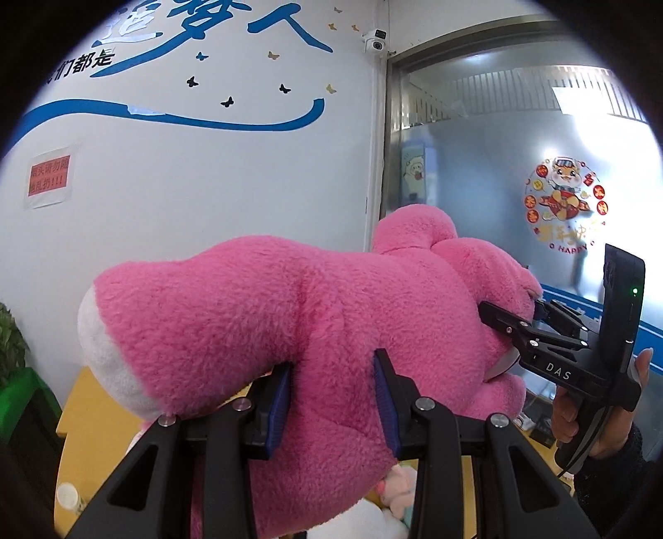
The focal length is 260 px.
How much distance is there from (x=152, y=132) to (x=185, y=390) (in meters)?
0.930

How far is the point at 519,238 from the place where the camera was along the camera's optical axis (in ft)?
2.124

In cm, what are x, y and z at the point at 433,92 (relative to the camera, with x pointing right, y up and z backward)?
(43.8, 84.1, -80.3)

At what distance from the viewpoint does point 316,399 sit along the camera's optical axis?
9.3cm

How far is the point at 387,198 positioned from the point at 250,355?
112.9 centimetres

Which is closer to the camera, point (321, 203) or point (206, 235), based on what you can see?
point (206, 235)

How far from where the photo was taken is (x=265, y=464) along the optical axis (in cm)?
7.9

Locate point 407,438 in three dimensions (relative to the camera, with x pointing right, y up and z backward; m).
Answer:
(0.022, -0.044, -0.063)

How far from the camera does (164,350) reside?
65mm

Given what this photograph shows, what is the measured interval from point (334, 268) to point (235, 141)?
0.862 m

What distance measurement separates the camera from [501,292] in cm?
16.2

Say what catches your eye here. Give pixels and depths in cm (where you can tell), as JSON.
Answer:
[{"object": "yellow table", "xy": [95, 440]}, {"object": "green plant", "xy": [10, 344]}, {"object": "big pink plush bear", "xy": [315, 315], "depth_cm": 9.9}, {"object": "small paper cup", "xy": [68, 496]}]

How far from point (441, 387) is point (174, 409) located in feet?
0.388

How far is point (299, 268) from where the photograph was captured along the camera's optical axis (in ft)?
0.334

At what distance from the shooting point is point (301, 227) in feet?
3.104

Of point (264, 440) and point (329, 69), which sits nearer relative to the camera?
point (264, 440)

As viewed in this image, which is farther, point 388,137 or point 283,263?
point 388,137

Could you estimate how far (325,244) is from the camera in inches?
39.99
